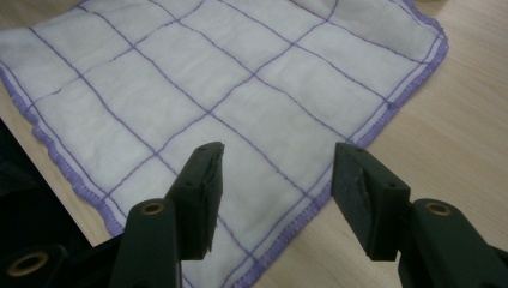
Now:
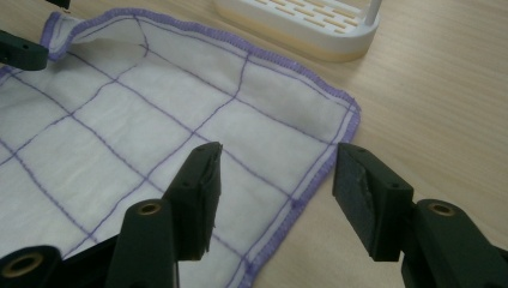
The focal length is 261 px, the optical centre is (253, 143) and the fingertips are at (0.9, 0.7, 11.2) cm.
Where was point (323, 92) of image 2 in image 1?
[416, 19]
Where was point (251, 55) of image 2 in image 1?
out of view
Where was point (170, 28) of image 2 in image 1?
out of view
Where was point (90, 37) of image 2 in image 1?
out of view
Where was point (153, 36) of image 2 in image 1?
out of view
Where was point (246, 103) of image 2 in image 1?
[338, 26]
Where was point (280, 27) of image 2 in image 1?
out of view
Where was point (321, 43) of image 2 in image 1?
out of view
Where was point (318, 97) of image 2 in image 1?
[411, 22]
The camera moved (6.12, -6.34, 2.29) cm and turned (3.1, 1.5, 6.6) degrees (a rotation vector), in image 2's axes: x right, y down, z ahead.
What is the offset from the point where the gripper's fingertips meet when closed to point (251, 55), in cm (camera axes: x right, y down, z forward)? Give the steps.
Same point in image 1: out of view, so can't triangulate
Depth ≈ 22.9 cm
Right of the camera = (x - centre x) × depth / focal length = (251 - 253) × 22.9 / 261 = -0.2 cm
Down from the camera = (y - centre y) × depth / focal length = (55 - 143) × 22.9 / 261 = -7.7 cm
Offset = (right, down, depth) - fingertips = (-0.2, -7.7, 22.9) - (0.9, 0.7, 11.2) = (-1.1, -8.4, 11.7) cm
Between the fingers? no
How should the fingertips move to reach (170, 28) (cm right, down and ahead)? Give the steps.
Same point in image 1: out of view, so can't triangulate
Depth ≈ 23.7 cm
Right of the camera ≈ -7.6 cm
Down from the camera ≈ -10.6 cm
Offset = (right, down, depth) - fingertips = (-7.6, -10.6, 23.7) - (0.9, 0.7, 11.2) = (-8.5, -11.3, 12.5) cm
Between the fingers? no
